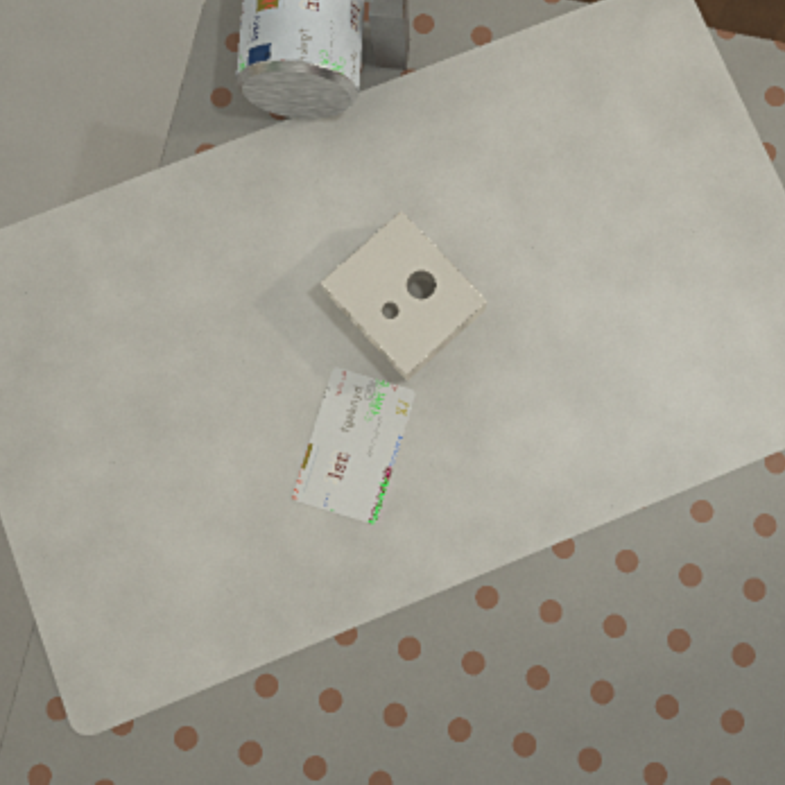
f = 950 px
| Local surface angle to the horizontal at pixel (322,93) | 90° |
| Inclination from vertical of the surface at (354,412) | 90° |
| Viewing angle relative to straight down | 8° |
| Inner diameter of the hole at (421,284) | 18 millimeters |
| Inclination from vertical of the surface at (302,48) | 79° |
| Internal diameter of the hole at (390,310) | 11 millimeters |
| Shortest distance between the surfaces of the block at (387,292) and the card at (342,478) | 4 millimeters |
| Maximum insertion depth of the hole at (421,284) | 23 millimeters |
